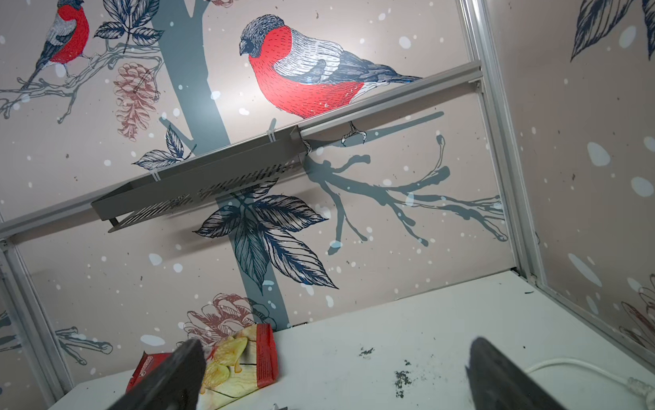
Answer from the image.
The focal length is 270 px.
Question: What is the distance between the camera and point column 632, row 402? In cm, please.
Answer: 27.8 cm

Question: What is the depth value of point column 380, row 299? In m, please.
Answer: 0.655 m

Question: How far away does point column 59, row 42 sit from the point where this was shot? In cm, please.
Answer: 64.5 cm

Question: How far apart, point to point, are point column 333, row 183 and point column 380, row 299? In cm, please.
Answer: 28.8 cm

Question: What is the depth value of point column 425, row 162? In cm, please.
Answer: 60.1 cm

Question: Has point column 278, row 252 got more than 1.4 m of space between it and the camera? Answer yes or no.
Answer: No

